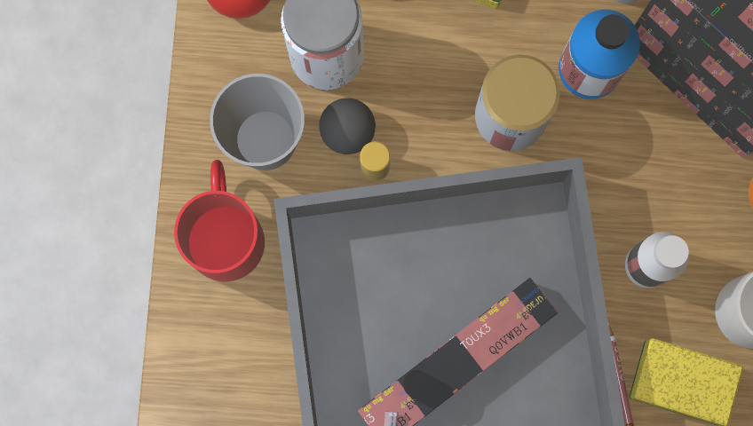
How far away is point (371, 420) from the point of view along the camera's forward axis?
1.343m

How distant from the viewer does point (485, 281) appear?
54.98 inches

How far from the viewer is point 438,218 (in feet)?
4.612

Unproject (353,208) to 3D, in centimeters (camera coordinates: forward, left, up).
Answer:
(139.4, 2.3, 0.5)

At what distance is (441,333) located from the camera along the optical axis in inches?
54.69

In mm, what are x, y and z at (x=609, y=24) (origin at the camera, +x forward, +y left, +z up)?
(1290, -217, 175)

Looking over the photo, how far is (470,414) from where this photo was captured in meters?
1.377

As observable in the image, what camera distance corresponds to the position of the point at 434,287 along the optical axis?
4.579ft

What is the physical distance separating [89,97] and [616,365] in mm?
1153

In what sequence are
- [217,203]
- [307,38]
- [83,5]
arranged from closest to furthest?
[307,38]
[217,203]
[83,5]

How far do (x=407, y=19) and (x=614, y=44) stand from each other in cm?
24.6

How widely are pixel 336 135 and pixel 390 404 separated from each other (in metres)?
0.268

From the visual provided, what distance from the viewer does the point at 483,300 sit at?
1.394 metres

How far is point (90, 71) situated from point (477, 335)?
1.102 meters

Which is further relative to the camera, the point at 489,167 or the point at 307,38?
the point at 489,167

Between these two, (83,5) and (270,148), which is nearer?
(270,148)

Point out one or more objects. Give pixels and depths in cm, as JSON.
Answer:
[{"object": "pen", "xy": [621, 382], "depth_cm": 137.6}, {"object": "box", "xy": [465, 355], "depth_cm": 135.1}]

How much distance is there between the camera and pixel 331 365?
1.385 metres
